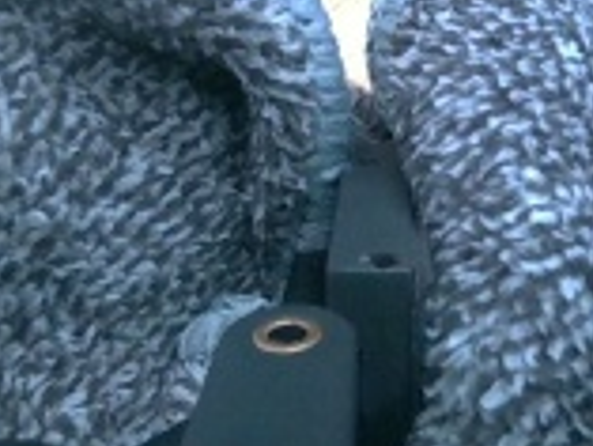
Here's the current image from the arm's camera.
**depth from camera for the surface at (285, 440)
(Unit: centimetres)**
The surface at (285, 440) sits about 6.4 centimetres away.

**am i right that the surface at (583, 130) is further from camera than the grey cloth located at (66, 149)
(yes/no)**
No.

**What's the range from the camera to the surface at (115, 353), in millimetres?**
Looks like 117 millimetres.

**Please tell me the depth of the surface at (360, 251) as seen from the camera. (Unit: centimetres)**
Close to 8.5 centimetres.

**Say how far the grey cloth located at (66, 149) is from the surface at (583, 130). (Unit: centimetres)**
Close to 7.0 centimetres.

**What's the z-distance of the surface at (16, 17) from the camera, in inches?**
Around 4.5 inches.

